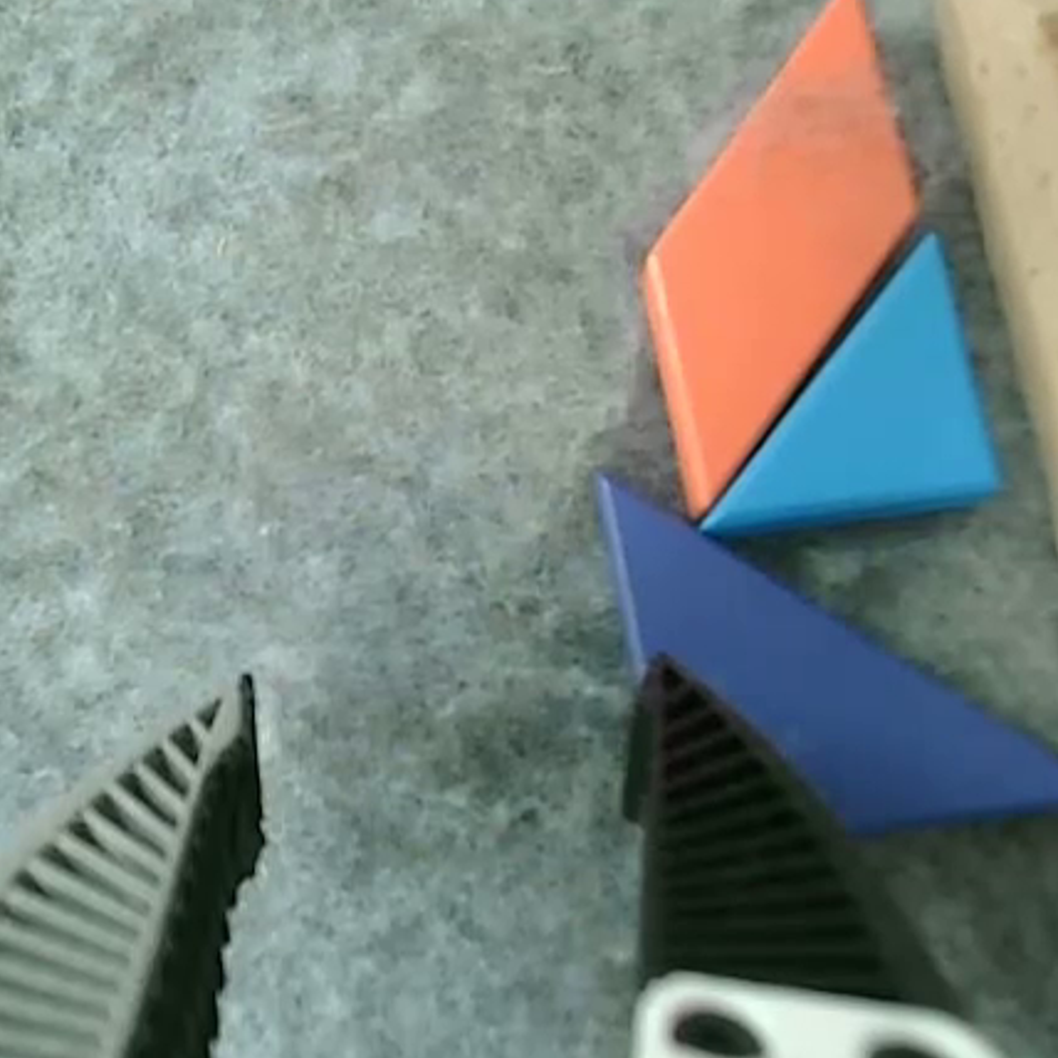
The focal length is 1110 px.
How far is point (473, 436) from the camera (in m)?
0.157
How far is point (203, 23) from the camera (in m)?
0.183
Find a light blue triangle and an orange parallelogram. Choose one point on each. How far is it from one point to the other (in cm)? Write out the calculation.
Light blue triangle: at (878, 416), depth ≈ 13.6 cm
Orange parallelogram: at (784, 241), depth ≈ 14.5 cm
Difference in the image plane ≈ 2.5 cm
Depth difference = 14.5 - 13.6 = 0.9 cm
Total distance = √(difference in the image plane² + depth difference²) = √(2.5² + 0.9²) = 2.7 cm
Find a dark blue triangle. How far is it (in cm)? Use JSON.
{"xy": [829, 698], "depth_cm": 13.0}
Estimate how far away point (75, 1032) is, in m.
0.080
